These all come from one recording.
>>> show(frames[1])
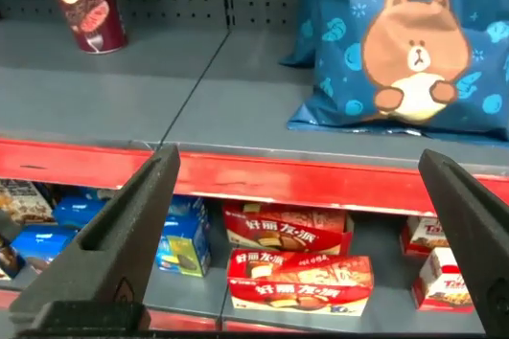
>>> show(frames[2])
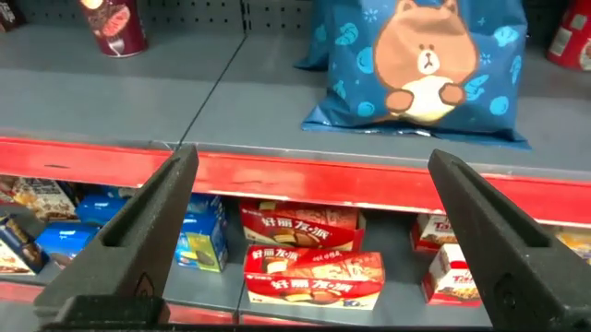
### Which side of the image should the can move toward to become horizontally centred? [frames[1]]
Right

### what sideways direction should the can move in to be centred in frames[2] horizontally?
Right

